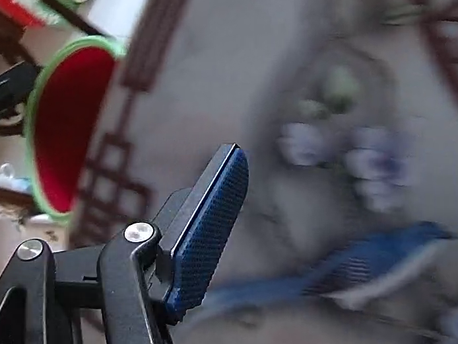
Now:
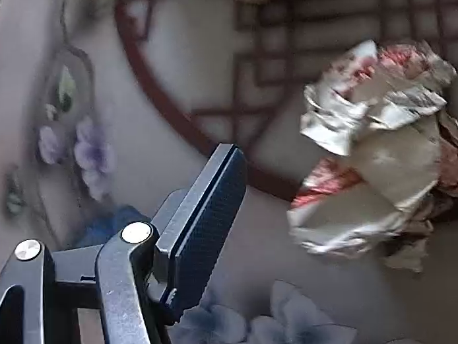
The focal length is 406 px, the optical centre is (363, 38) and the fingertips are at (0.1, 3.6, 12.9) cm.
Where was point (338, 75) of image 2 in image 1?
out of view
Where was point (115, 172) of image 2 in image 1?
[414, 187]
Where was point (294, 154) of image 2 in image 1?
out of view
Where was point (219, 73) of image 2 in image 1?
out of view
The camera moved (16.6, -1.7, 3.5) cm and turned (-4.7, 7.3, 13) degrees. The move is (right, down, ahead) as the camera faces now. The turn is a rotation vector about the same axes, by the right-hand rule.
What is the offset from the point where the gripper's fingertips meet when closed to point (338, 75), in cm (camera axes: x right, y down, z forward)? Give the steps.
Match in image 1: out of view, so can't triangulate
Depth ≈ 15.0 cm
Right of the camera = (x - centre x) * depth / focal length = (338 - 363) * 15.0 / 406 = -0.9 cm
Down from the camera = (y - centre y) * depth / focal length = (75 - 38) * 15.0 / 406 = 1.4 cm
Offset = (right, down, depth) - fingertips = (-0.9, 1.4, 15.0) - (0.1, 3.6, 12.9) = (-1.0, -2.2, 2.1) cm
Is that point where the fingertips would close? no
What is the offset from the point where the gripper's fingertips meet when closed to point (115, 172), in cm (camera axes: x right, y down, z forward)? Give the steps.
Match in image 1: (414, 187)
Lens distortion: too large to triangulate
Depth ≈ 19.9 cm
Right of the camera ≈ -14.8 cm
Down from the camera ≈ 8.0 cm
Offset = (right, down, depth) - fingertips = (-14.8, 8.0, 19.9) - (0.1, 3.6, 12.9) = (-14.9, 4.4, 7.0) cm
Is that point where the fingertips would close? no
